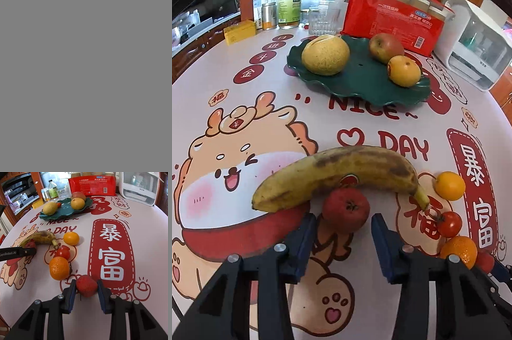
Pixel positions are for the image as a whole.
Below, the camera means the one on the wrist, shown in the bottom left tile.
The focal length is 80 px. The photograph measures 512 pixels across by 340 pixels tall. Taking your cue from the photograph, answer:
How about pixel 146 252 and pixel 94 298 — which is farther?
pixel 146 252

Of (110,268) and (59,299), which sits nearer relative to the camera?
(59,299)

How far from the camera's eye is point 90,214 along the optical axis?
0.248 m

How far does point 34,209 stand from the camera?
0.480m

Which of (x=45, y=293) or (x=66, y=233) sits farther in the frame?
(x=66, y=233)

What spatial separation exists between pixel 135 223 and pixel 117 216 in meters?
0.067

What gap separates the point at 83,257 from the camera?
0.158m

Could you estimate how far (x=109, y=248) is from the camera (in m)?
0.162

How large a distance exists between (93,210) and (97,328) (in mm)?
342

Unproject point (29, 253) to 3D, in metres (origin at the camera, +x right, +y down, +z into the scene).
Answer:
(-0.123, -0.007, 0.147)

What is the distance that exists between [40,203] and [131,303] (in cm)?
76.6

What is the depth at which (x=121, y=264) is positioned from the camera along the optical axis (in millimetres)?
137

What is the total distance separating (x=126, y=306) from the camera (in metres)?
0.057

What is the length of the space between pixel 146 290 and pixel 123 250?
9.6 centimetres

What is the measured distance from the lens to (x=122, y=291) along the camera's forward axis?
111 millimetres

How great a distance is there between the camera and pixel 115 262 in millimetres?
142

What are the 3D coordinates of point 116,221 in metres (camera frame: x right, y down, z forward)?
(0.099, -0.109, 0.213)
